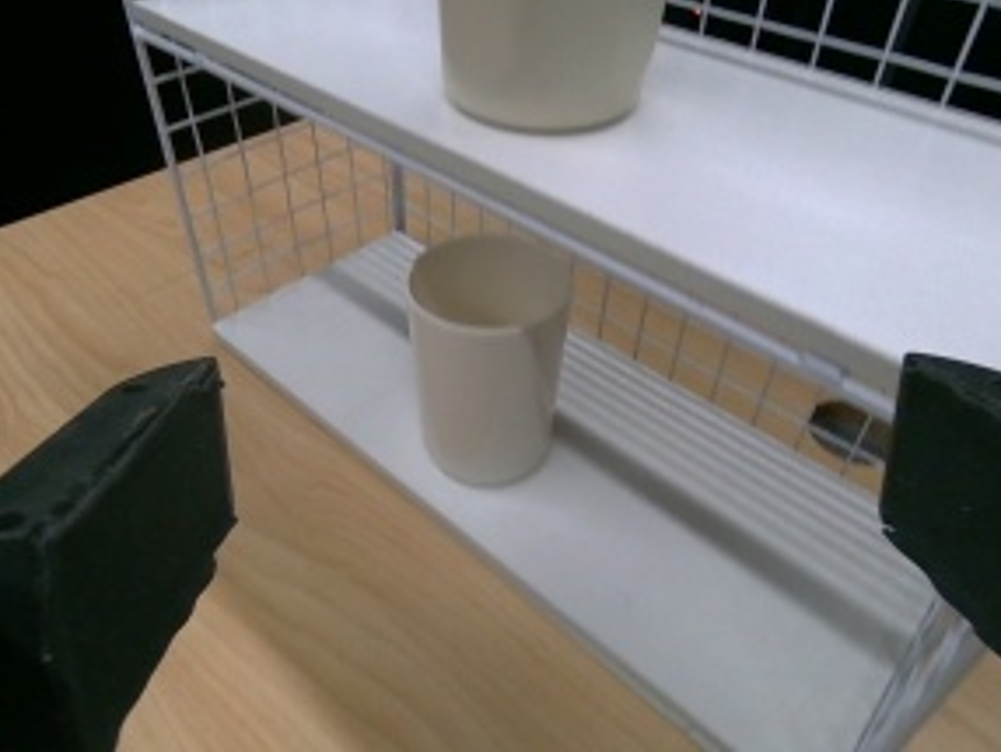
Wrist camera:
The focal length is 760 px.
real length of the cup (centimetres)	11.6
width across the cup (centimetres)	6.1
